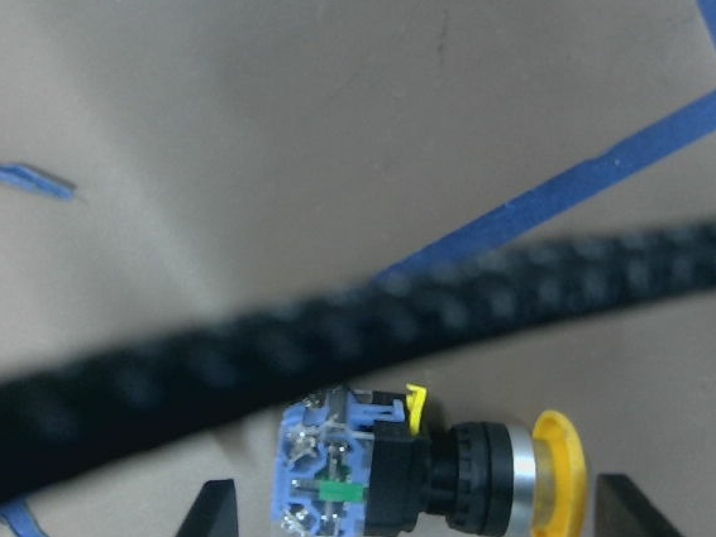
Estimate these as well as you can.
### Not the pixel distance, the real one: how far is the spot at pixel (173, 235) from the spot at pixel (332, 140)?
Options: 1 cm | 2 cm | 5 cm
5 cm

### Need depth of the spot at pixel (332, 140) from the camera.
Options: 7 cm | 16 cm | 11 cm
16 cm

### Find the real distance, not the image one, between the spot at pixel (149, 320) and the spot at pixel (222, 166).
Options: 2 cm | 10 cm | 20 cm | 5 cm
5 cm

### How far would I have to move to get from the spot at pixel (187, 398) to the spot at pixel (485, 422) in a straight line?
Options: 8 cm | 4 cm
8 cm

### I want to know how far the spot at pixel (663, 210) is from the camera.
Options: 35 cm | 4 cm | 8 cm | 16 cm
16 cm

